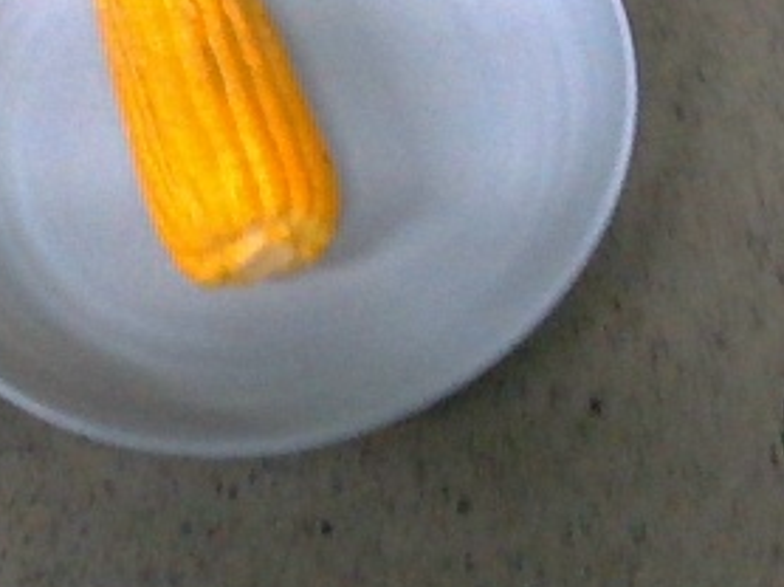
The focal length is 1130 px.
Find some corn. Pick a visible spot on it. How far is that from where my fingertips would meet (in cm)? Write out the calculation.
Where the fingertips would meet: at (314, 392), depth ≈ 10.0 cm
Corn: at (221, 134), depth ≈ 29.4 cm
Forward = object depth - fingertip depth = 29.4 - 10.0 = 19.4 cm
Right of the fingertips ≈ -0.9 cm
Down from the fingertips ≈ -2.4 cm
Distance = √(forward² + right² + down²) = √(19.4² + (-0.9)² + (-2.4)²) = 19.6 cm
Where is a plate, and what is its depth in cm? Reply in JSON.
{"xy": [446, 12], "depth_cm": 35.4}
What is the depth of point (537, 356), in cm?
30.1
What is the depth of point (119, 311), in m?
0.322
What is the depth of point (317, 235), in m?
0.295
